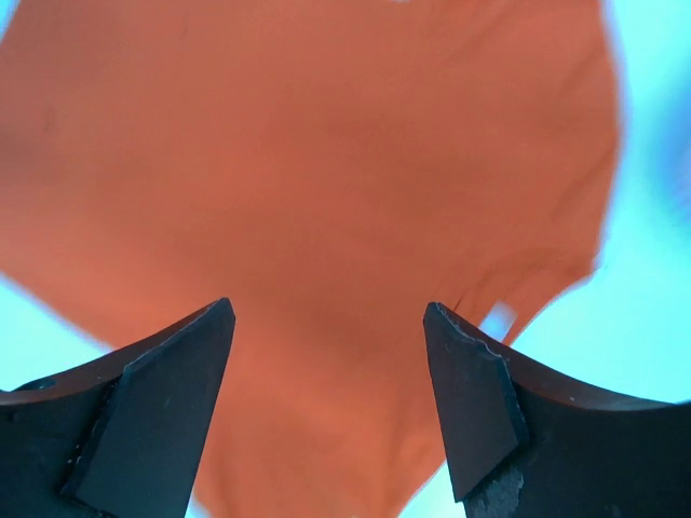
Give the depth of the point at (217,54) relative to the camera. 399 millimeters.
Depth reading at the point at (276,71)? 388 millimeters.
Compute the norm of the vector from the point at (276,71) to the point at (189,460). 362 millimeters.
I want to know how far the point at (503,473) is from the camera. 80 millimeters.
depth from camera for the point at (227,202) 394 millimeters.
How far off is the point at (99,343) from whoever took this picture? 415 millimeters.
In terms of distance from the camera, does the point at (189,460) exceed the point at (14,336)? No.
